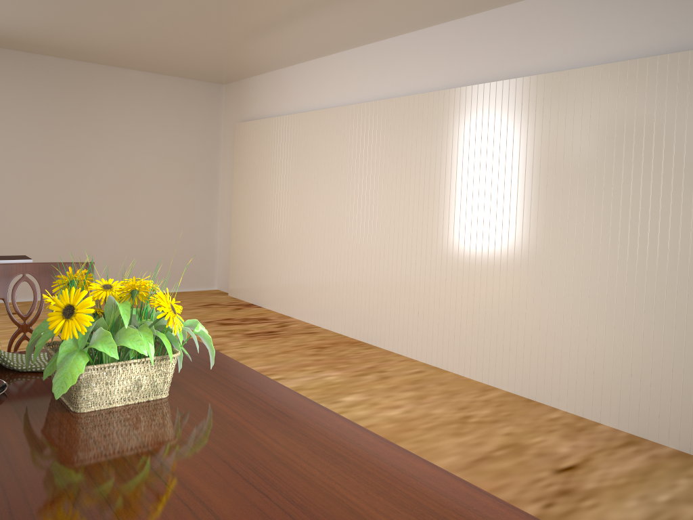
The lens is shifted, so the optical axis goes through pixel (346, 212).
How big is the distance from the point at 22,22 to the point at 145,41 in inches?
37.2

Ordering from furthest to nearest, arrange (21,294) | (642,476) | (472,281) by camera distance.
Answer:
1. (21,294)
2. (472,281)
3. (642,476)

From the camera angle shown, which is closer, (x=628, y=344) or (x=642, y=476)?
(x=642, y=476)

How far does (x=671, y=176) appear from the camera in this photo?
117 inches

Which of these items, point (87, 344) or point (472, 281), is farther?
point (472, 281)

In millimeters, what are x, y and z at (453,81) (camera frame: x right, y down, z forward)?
(759, -923, 4233)

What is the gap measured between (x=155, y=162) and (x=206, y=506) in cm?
633

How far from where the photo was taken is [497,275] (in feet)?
12.5

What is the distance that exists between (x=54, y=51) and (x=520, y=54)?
4.45 meters

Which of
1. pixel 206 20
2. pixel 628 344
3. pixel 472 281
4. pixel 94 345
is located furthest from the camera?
pixel 206 20

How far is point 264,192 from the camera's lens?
618 centimetres

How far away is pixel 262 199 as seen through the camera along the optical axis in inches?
245

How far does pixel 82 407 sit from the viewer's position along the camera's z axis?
1028mm

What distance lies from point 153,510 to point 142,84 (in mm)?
6423

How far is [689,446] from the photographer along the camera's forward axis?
2.88 meters

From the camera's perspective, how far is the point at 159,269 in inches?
267

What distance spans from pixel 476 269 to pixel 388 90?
1676 mm

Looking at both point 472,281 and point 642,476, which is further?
point 472,281

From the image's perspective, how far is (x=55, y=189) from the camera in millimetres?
6079

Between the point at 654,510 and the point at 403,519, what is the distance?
2.10 metres

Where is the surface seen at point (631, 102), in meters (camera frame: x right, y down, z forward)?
(1.49, -0.57, 3.14)

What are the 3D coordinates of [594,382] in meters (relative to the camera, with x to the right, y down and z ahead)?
(1.36, 0.93, 3.27)

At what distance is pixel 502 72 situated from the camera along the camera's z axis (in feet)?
12.8
